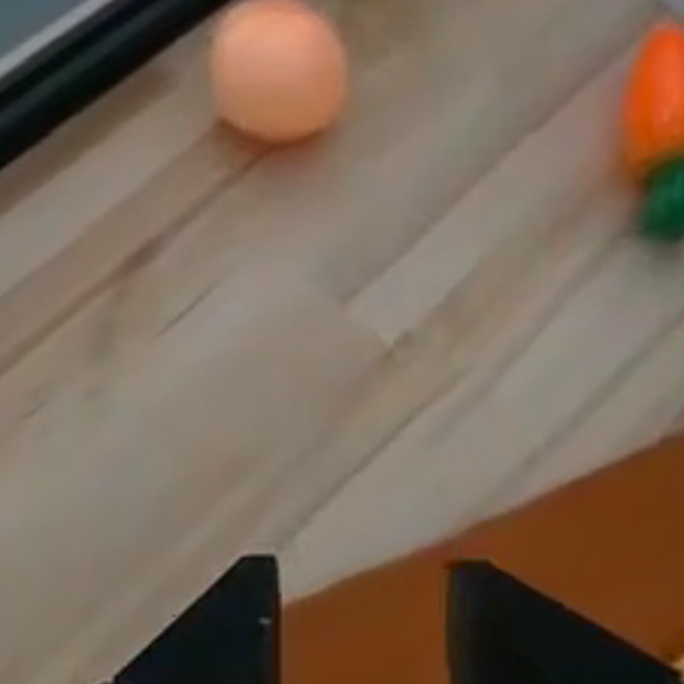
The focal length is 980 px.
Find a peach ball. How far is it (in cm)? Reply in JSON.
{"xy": [276, 40], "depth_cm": 35.4}
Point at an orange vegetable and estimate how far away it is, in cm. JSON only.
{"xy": [679, 107], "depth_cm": 36.6}
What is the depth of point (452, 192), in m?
0.387
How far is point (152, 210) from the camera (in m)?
0.375
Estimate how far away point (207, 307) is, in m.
0.362
